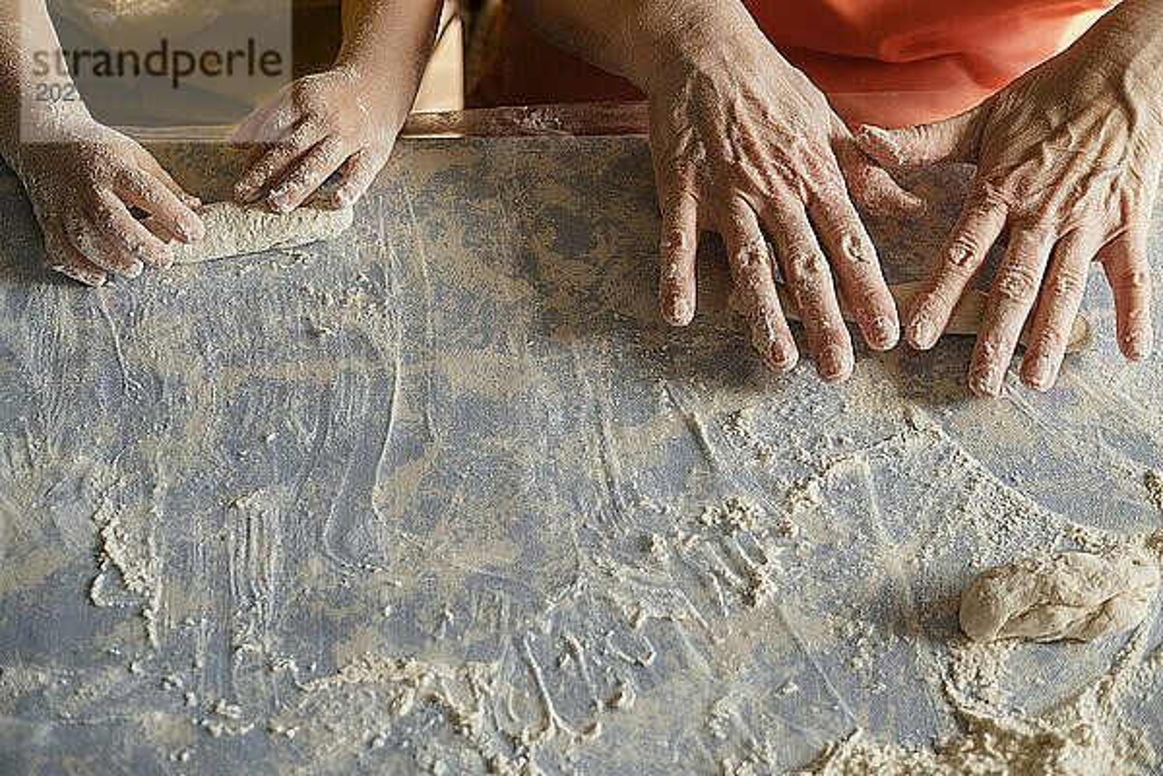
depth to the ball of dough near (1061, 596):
739 mm
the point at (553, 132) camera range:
959 mm
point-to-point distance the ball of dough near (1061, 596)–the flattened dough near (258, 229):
440 mm
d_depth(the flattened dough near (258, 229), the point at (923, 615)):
122 mm
